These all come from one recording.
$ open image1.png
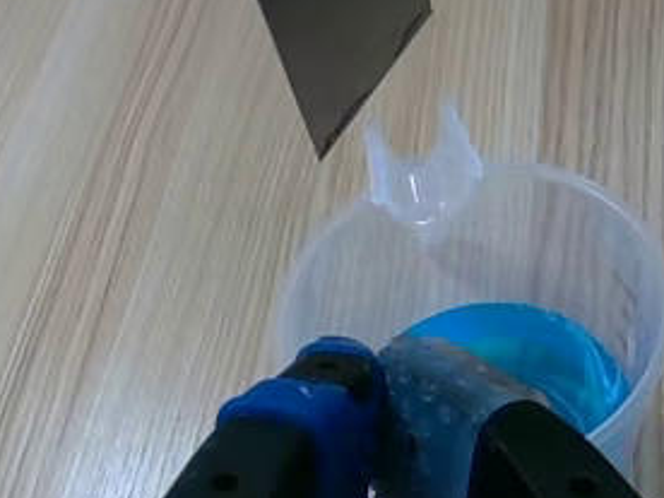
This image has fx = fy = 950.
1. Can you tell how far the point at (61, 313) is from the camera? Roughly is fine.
In this image, the depth of the point at (61, 313) is roughly 375 millimeters.
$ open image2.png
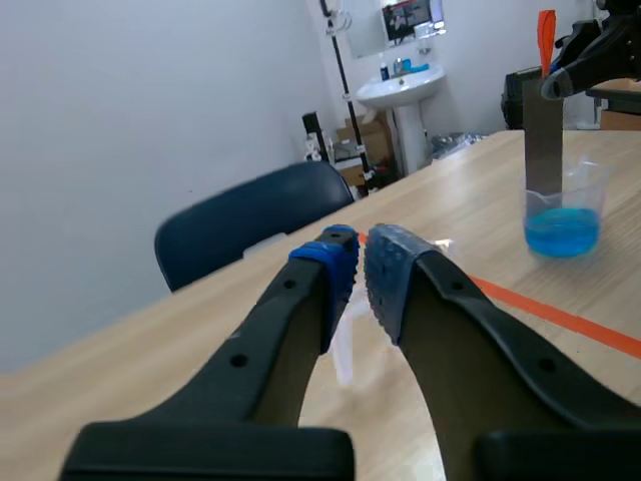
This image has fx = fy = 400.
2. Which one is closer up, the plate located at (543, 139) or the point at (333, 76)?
Looking at the plate located at (543, 139) and the point at (333, 76), the camera sits closer to the plate located at (543, 139).
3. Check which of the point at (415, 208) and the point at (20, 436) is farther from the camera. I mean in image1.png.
Given the point at (415, 208) and the point at (20, 436), the farther one from the lens is the point at (20, 436).
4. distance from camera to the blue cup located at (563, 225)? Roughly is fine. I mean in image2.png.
The blue cup located at (563, 225) is at a depth of 424 millimeters.
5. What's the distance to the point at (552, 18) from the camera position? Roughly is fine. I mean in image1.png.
From where the picture was taken, the point at (552, 18) is about 416 millimeters away.
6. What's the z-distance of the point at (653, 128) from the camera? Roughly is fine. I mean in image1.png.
From where the picture was taken, the point at (653, 128) is about 364 millimeters away.
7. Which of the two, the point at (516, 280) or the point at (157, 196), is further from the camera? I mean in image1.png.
Looking at the point at (516, 280) and the point at (157, 196), the one further back is the point at (157, 196).
